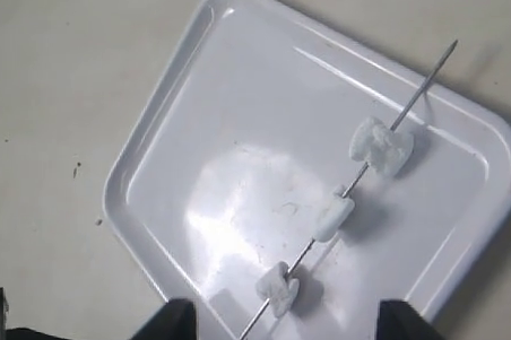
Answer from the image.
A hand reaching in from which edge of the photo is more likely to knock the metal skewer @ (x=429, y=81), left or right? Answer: right
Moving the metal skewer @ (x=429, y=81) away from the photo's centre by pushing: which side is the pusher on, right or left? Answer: left
